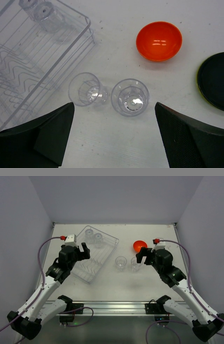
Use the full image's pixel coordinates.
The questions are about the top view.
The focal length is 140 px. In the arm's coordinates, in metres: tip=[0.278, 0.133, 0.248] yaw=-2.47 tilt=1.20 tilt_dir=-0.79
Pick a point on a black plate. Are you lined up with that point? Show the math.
Black plate: at (213, 80)
Spot straight below the gripper: (137, 119)
Error right in the image ≈ 0.188 m
Error up in the image ≈ 0.083 m
Image right, in the arm's axes = (cos(yaw), sin(yaw)) = (cos(-2.47), sin(-2.47)) = (-0.783, -0.622)
Image up, in the arm's axes = (-sin(yaw), cos(yaw)) = (0.622, -0.783)
Move = error right × image right + error up × image up = 0.188 × (-0.783, -0.622) + 0.083 × (0.622, -0.783) = (-0.096, -0.182) m
Goal = tip + move = (0.278, 0.133) + (-0.096, -0.182) = (0.182, -0.049) m
Length of the move = √((-0.096)² + (-0.182)²) = 0.206 m
Lined up (within 0.02 m)? 0.206 ≥ 0.02, so no
